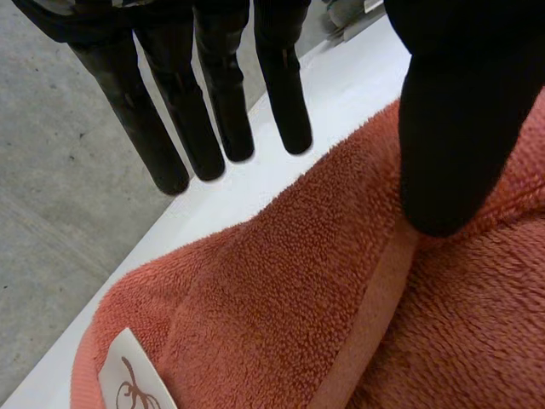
1. Find the depth of the surface at (x=150, y=181). (Unit: cm) Just the number.
55.3
2. Who is nearer to the camera, the surface at (x=341, y=88) or the surface at (x=381, y=94)?
surface at (x=381, y=94)
3. Camera-to-surface at (x=29, y=331) range, in cm? Just the number.
40.6
4. What's the spatial distance between the surface at (x=29, y=331) and the surface at (x=67, y=104), in cm? Just the number.
31.7
5. How much distance lies between the surface at (x=150, y=181) and the surface at (x=370, y=107), point to point, in cm? Just the number.
40.7
6. I need to know which is nearer the camera, the surface at (x=67, y=104) or the surface at (x=370, y=107).
surface at (x=370, y=107)
7. Can you tell how far the surface at (x=147, y=244) is from the camera, in cm? Just the number.
45.1
